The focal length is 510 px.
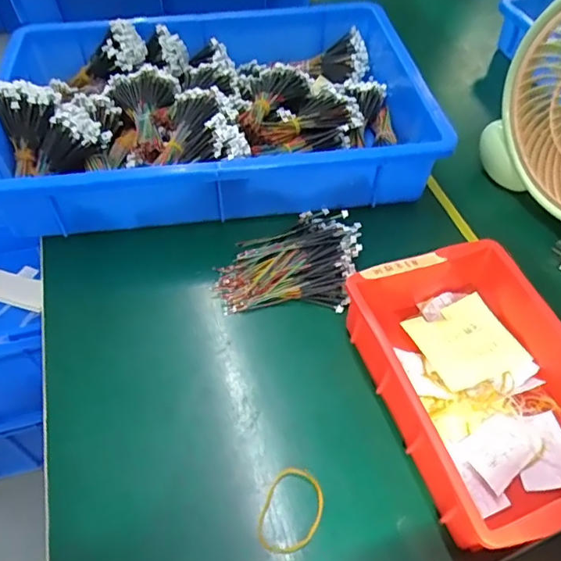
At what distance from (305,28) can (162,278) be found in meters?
0.397

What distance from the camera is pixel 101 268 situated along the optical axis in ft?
1.529

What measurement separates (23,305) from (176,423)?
2.530 ft

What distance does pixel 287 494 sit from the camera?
351 mm

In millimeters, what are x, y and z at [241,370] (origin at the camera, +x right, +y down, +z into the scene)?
(-31, 73, 413)

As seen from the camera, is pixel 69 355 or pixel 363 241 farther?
pixel 363 241

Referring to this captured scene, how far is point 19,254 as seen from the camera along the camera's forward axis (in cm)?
103.6

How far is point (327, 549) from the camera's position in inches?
12.95

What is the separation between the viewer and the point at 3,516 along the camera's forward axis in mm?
1038

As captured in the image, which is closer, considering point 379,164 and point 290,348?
point 290,348

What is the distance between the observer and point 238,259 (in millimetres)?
480

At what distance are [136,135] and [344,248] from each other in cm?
25.7

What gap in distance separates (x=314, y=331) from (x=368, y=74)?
380 millimetres

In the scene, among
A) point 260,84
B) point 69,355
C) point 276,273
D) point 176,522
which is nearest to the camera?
point 176,522

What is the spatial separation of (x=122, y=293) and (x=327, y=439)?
0.219 m

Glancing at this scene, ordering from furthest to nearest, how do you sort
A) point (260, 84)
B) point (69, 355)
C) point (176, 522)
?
point (260, 84) > point (69, 355) > point (176, 522)

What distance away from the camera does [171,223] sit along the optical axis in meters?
0.513

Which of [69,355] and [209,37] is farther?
[209,37]

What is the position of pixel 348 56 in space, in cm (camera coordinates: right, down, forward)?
(8.8, -28.9, 65.9)

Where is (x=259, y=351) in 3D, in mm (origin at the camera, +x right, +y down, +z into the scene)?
(-17, 59, 426)

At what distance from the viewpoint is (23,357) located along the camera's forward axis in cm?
78.5

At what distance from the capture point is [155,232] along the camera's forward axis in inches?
20.14

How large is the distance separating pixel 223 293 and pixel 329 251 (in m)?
0.106
